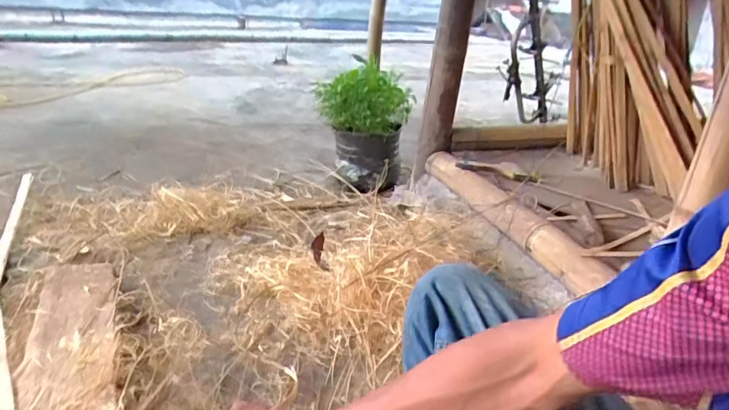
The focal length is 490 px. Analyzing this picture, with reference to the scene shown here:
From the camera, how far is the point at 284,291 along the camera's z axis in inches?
39.58

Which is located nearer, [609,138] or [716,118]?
[716,118]

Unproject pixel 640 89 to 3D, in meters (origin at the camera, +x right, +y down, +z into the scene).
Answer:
(0.683, -0.284, 1.201)

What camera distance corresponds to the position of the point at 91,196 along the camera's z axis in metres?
1.406

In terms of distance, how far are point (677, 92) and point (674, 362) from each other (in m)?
1.053

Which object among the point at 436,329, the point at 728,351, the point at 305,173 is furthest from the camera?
the point at 305,173

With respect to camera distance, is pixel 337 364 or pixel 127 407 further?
pixel 337 364

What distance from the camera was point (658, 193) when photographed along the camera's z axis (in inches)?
48.28

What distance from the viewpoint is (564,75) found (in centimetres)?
152.7

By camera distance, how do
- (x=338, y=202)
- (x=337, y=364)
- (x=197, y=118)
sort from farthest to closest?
1. (x=197, y=118)
2. (x=338, y=202)
3. (x=337, y=364)

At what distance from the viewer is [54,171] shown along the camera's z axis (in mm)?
1596

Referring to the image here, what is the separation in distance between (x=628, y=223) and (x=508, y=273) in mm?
291

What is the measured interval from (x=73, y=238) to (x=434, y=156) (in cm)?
93.6

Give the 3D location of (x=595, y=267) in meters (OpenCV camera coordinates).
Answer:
(0.434, 0.117, 0.909)

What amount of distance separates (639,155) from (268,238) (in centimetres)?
97.3

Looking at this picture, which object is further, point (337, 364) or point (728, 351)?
point (337, 364)

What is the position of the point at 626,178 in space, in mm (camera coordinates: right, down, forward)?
(675, -67, 1248)

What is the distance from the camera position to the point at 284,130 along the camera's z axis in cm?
222.4

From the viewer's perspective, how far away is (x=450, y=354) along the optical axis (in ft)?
1.361

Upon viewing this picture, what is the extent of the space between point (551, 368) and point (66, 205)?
1.437m

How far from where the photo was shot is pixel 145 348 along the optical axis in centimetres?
72.9

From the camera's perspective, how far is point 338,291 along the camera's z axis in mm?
940

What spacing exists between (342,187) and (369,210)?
210 mm
